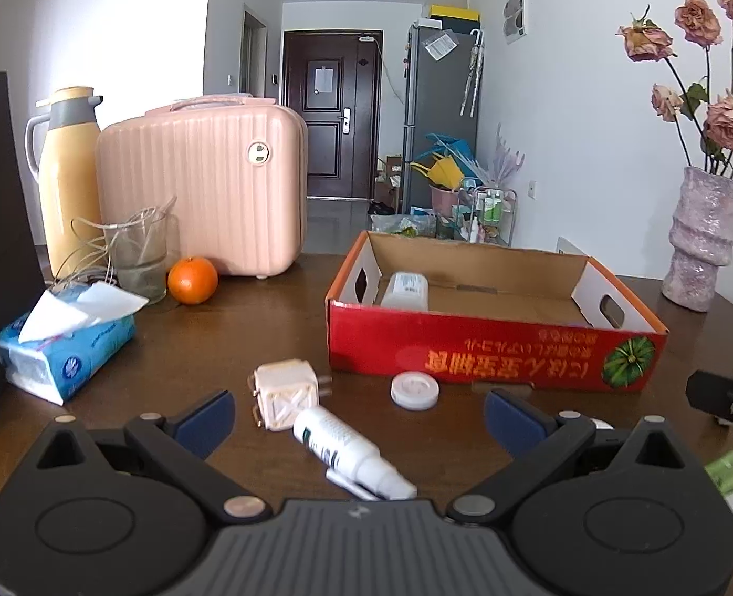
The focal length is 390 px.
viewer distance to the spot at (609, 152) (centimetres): 110
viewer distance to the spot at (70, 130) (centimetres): 44
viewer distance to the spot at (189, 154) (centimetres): 44
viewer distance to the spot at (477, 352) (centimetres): 32
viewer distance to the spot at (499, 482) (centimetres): 7
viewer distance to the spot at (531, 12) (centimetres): 154
